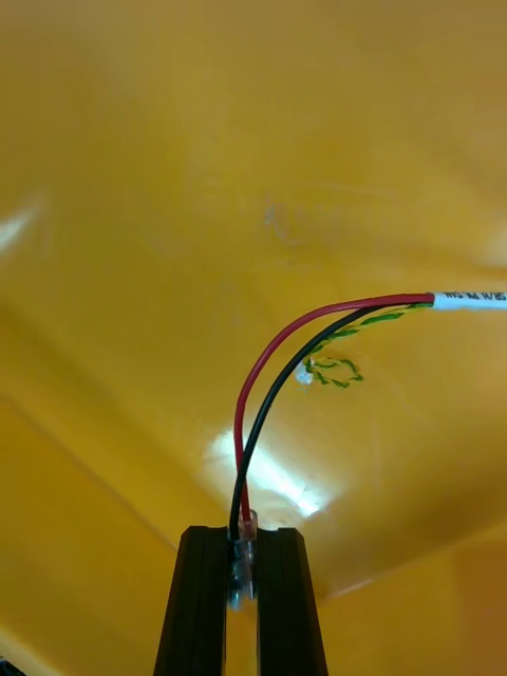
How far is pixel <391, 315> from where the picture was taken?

5 inches

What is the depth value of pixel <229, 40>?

4 inches

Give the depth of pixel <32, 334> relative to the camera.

7 inches

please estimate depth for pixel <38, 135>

5 inches

